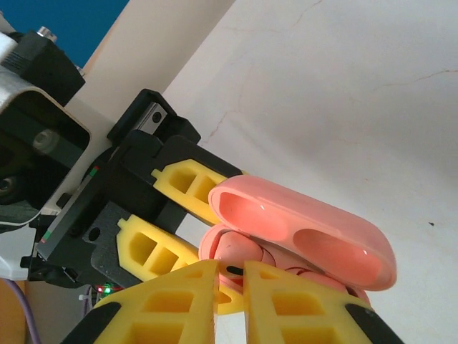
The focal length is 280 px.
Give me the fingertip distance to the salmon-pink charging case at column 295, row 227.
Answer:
Around 0.028 m to the salmon-pink charging case at column 295, row 227.
